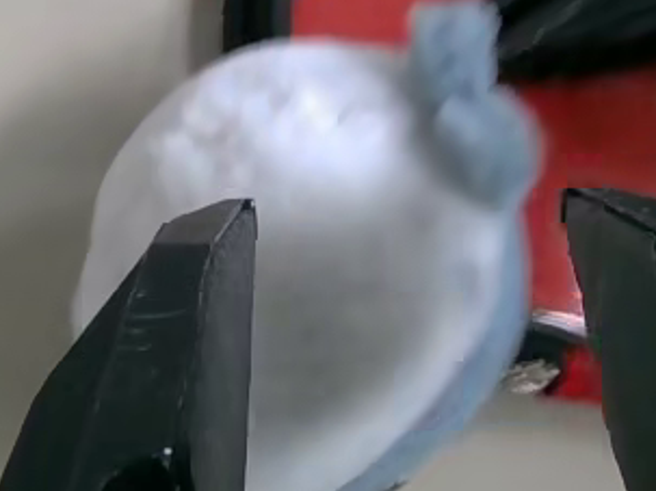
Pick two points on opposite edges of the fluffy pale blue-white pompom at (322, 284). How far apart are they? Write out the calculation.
True span ≈ 6.8 cm
Edges: (243, 48), (390, 487)
Apparent span = √((390 − 243)² + (487 − 48)²) = 463 px
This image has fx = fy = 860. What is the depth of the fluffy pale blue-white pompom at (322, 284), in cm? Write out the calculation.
Distance = focal length × true span / apparent span = 860 × 6.8 / 463 = 12.6 cm
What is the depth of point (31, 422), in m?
0.065
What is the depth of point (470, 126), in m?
0.121
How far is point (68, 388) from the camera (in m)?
0.067
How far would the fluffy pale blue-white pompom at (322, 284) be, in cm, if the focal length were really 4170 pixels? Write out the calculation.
Distance = focal length × true span / apparent span = 4170 × 6.8 / 463 = 61.2 cm
